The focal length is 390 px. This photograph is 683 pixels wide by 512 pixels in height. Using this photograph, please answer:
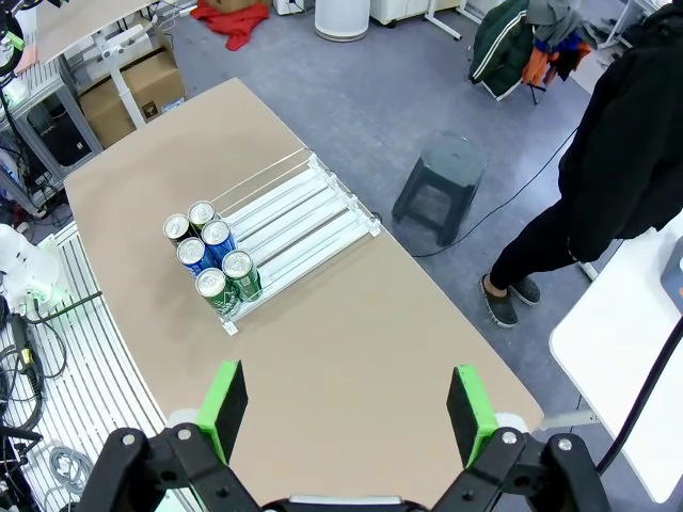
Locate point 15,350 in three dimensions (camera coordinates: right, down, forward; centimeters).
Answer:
(-90.5, 23.9, 76.8)

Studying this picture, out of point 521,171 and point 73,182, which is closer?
point 73,182

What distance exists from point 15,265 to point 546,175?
2537 millimetres

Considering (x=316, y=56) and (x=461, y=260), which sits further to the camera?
(x=316, y=56)

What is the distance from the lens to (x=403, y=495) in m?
0.601

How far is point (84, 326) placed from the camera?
83.7 cm

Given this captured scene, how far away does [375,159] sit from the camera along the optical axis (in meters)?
2.022

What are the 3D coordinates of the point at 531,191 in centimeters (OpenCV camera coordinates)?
(110.5, -42.2, 200.9)

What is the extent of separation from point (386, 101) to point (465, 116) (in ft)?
1.658

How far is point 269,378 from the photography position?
0.688 meters

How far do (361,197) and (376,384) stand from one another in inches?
53.60

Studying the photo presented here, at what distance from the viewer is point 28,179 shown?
1.677 m

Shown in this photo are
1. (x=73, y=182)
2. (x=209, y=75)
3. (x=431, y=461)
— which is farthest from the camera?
(x=209, y=75)

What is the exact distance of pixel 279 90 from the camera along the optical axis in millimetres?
2202

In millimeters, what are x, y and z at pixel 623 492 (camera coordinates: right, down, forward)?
(1459, 1176, 1321)

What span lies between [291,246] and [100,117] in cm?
169.9

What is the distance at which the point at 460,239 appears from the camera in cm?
186.0

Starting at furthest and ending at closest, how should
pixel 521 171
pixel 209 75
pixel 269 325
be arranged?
pixel 209 75
pixel 521 171
pixel 269 325

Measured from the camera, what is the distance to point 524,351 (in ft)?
5.416

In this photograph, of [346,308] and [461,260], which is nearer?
[346,308]

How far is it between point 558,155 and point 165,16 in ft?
10.928

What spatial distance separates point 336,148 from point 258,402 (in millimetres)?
1638

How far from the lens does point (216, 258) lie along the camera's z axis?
68.5cm
